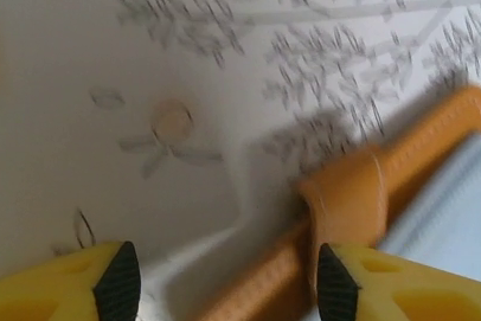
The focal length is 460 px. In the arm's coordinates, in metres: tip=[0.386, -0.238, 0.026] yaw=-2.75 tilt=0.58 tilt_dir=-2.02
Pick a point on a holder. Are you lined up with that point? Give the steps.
Holder: at (369, 207)
Spot straight below the gripper: (208, 247)
Gap right in the image: about 0.033 m
Gap up in the image: about 0.008 m
Image right, in the arm's axes = (cos(yaw), sin(yaw)) = (cos(-2.75), sin(-2.75)) = (-0.924, -0.382)
Image up, in the arm's axes = (-sin(yaw), cos(yaw)) = (0.382, -0.924)
Move = gap right * image right + gap up * image up = 0.033 * (-0.924, -0.382) + 0.008 * (0.382, -0.924) = (-0.027, -0.020) m
Goal = tip + move = (0.386, -0.238) + (-0.027, -0.020) = (0.359, -0.258) m
Length of the move = sqrt((-0.027)^2 + (-0.020)^2) = 0.034 m
Lined up (within 0.02 m)? 0.034 >= 0.02, so no
